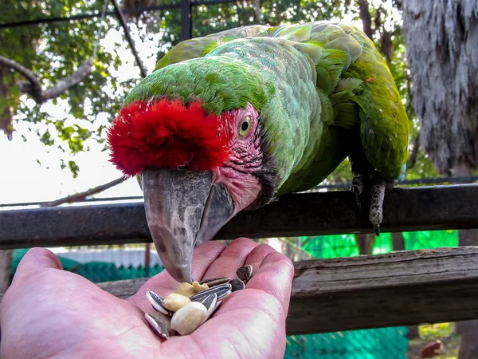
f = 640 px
Measure the spot at (146,153) to the green parrot near (256,127), straight line.

Somewhere around 8.2 cm.

What's the camera depth reading for the spot at (135,228)?

I'd say 52.2 cm.

From where this photo was taken, how far away is the spot at (131,131)?

39.9 cm.

Say the depth of the green parrot.

43.5 cm.

what depth is the spot at (347,267) at

53.1 cm from the camera.

At what distance from the camera does the spot at (146,153) appear?

The camera is 39.5 cm from the spot at (146,153).

How far is the spot at (131,131) to the spot at (135,228)?

They're about 14.2 cm apart.

